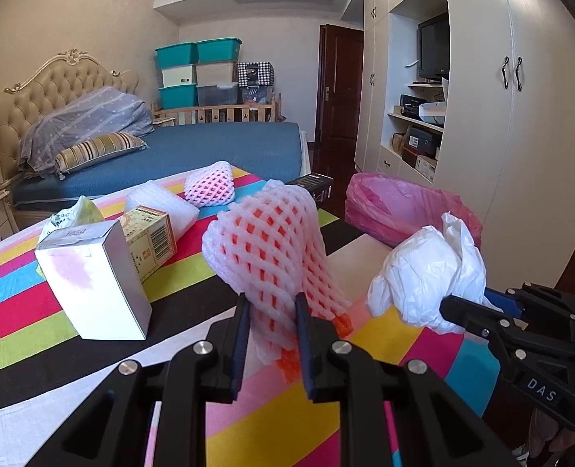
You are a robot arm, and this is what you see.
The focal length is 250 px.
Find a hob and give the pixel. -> I can't find the hob in this picture.
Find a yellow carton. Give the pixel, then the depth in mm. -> (150, 236), 211 mm
